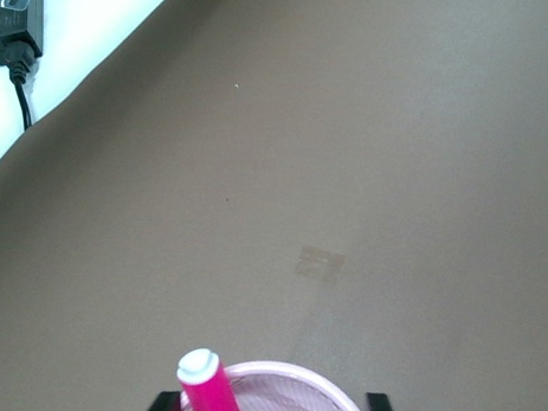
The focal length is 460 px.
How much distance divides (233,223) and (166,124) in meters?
0.121

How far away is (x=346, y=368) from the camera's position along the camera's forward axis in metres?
0.259

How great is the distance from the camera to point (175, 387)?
267mm

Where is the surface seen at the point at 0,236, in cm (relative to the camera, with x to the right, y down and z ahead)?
(-20.3, 2.3, 35.0)

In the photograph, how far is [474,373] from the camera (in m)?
0.248

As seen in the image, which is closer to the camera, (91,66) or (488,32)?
(488,32)

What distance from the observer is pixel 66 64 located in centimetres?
45.3

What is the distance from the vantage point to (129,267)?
32.0 centimetres

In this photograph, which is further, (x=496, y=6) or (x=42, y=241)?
(x=496, y=6)

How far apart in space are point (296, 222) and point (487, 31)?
0.261 m

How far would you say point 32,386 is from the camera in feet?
0.918

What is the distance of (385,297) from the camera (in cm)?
28.2

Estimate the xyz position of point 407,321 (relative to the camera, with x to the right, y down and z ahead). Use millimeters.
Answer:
(81, 71, 271)

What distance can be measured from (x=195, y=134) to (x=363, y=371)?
231 millimetres

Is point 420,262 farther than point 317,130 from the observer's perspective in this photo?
No

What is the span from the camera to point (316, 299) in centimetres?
28.8

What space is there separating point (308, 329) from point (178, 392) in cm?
13.0
